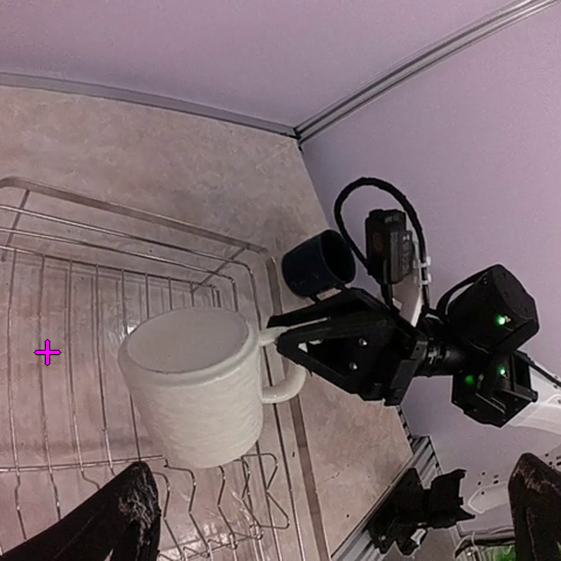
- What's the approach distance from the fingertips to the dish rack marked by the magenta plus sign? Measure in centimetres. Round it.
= 20
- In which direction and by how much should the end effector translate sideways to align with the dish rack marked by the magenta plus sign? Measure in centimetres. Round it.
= 26 to the left
